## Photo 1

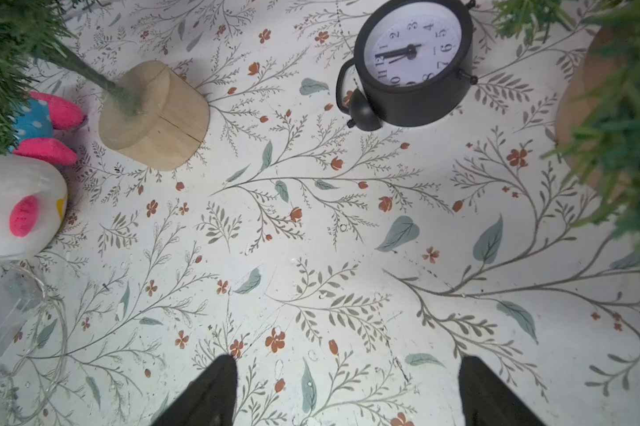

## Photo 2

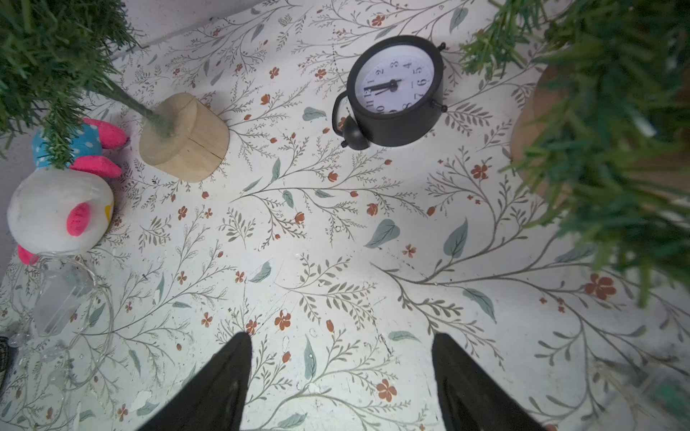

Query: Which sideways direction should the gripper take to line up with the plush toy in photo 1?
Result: left
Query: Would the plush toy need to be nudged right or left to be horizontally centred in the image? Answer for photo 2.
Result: right
